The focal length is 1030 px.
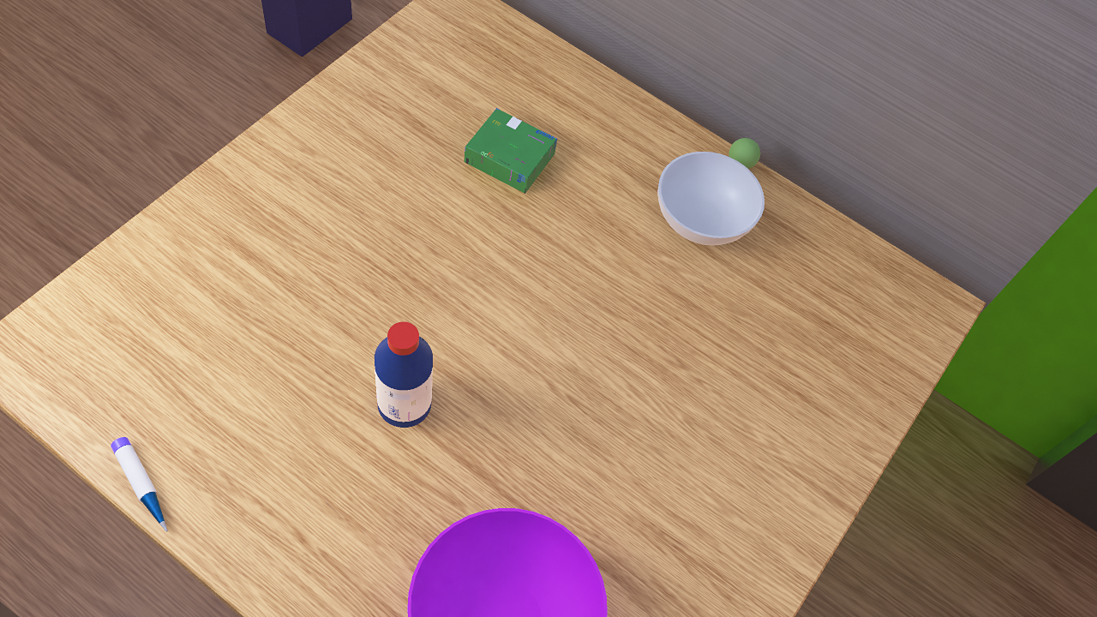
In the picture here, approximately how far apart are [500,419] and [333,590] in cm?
24.8

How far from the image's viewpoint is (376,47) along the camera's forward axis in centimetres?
137.8

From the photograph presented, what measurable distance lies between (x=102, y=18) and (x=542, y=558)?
7.129ft

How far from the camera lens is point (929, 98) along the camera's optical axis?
3.882ft

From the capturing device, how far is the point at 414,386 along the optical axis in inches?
40.31

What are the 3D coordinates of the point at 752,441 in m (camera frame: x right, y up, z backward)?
(0.225, -0.147, -1.138)

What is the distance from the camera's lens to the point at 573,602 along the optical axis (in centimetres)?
100.5

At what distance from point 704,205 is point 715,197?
18mm

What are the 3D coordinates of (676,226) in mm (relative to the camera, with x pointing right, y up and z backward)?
(152, 97, -1225)

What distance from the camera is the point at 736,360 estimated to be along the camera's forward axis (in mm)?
1189

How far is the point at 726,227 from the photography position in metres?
1.281

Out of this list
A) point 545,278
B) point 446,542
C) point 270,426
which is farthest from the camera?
point 545,278

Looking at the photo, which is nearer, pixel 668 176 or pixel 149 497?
pixel 149 497

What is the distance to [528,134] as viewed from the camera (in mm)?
1288

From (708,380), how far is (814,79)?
0.402m

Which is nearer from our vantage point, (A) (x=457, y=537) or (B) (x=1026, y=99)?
(A) (x=457, y=537)

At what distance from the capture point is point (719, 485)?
3.631 feet
